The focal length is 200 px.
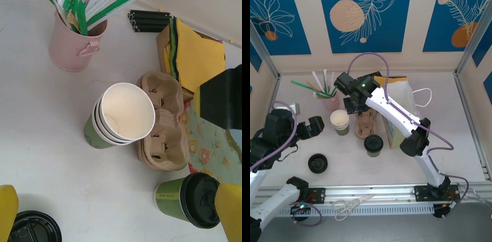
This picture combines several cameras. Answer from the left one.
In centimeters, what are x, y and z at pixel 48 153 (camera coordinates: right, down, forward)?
(-13.2, 6.0, 35.4)

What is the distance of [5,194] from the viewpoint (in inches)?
3.27

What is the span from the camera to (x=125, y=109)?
0.353m

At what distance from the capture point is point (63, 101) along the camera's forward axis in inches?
15.67

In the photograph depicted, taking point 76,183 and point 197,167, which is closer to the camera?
point 76,183

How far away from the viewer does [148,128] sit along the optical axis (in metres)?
0.298

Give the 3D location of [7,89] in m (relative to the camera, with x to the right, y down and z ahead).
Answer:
(-0.211, -0.058, 0.358)

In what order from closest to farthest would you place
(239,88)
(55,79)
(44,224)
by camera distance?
1. (239,88)
2. (44,224)
3. (55,79)

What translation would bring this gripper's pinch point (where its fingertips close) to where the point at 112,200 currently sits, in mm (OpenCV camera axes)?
(-15, 118, 285)

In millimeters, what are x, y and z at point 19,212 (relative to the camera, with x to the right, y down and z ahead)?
(-147, 132, 278)

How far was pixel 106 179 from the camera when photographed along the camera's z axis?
0.387 metres

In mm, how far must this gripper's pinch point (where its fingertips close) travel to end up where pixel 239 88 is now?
167

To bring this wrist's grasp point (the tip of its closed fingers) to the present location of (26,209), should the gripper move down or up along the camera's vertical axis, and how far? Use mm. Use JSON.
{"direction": "down", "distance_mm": 109}

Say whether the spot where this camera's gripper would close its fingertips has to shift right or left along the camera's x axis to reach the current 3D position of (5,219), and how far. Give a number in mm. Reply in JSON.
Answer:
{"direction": "left", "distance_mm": 48}

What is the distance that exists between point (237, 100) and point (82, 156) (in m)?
0.277

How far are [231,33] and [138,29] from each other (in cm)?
43.3

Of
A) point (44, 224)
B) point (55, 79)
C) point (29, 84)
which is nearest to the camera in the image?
point (44, 224)

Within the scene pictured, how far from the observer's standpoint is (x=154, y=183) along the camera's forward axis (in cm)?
43.0

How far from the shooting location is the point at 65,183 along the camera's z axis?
13.85 inches

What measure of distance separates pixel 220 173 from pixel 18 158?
1.265 feet

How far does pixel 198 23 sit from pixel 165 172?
1.848 feet

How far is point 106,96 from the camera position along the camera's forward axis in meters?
0.302

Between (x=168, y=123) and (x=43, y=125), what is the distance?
0.812 ft

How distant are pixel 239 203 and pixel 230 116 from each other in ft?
0.461

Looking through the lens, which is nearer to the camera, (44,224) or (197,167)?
(44,224)

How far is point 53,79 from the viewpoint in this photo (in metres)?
0.404
